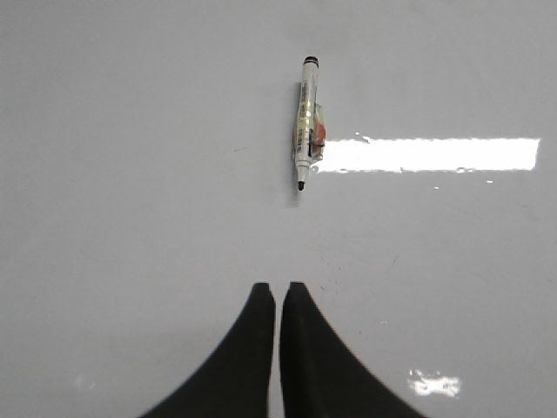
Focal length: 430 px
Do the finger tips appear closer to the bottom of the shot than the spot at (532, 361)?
no
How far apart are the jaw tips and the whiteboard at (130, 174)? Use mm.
319
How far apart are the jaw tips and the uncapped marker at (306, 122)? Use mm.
290
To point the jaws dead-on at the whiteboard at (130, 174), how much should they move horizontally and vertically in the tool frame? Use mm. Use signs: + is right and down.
(-133, 54)
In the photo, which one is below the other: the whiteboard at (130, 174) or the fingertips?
the fingertips
